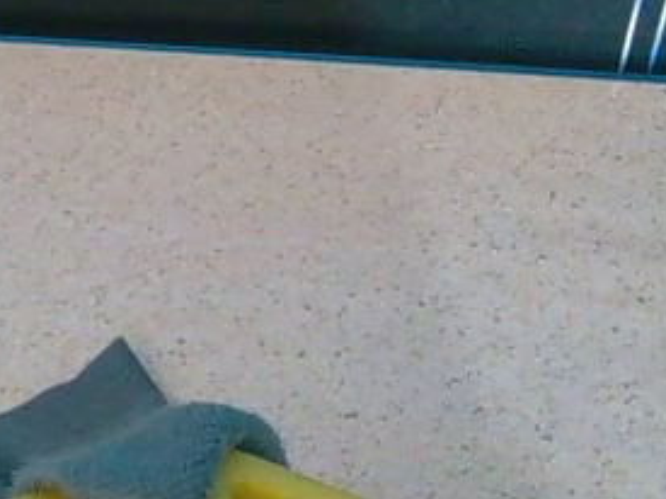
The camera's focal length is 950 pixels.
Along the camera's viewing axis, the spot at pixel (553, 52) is 71 centimeters out.
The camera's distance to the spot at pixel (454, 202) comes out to 63 centimeters.
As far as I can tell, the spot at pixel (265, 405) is 54 centimeters from the camera.
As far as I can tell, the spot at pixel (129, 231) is 62 centimeters from the camera.
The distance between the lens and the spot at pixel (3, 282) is 59 centimeters.
